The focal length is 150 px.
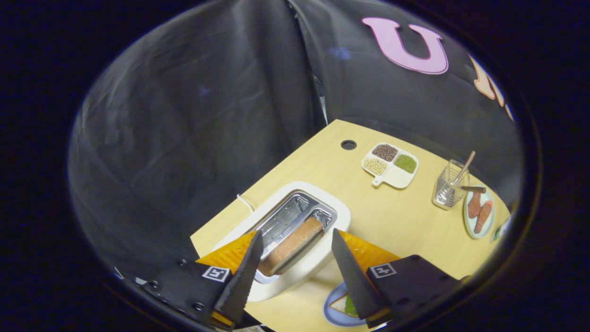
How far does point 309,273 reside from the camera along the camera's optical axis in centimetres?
14.2

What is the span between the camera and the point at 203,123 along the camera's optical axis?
1.466ft

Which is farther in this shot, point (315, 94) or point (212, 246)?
point (315, 94)

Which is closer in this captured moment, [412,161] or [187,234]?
[412,161]

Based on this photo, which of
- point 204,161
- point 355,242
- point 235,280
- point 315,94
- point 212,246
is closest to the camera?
point 235,280

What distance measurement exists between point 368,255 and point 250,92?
0.60 m

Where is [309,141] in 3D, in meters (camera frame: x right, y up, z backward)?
(0.057, 0.109, -0.598)

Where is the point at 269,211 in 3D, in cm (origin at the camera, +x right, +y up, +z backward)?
(-3.6, -7.4, -20.9)

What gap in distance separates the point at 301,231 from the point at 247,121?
508mm

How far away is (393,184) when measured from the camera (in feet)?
1.14

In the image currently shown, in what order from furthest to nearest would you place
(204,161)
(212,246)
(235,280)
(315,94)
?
1. (315,94)
2. (204,161)
3. (212,246)
4. (235,280)

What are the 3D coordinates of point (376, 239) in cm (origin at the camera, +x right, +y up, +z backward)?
(17.9, -18.5, -27.1)

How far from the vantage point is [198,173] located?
19.60 inches

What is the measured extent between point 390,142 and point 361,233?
0.39 metres

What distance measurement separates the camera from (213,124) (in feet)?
1.55

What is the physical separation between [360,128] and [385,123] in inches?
4.76

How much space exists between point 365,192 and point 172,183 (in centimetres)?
63.6

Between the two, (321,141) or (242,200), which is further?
(321,141)

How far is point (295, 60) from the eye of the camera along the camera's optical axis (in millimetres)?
518

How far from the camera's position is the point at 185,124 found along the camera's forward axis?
0.40 meters

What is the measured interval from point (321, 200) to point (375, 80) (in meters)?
0.56

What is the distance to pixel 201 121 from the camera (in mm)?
437

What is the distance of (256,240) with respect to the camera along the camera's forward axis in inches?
4.79
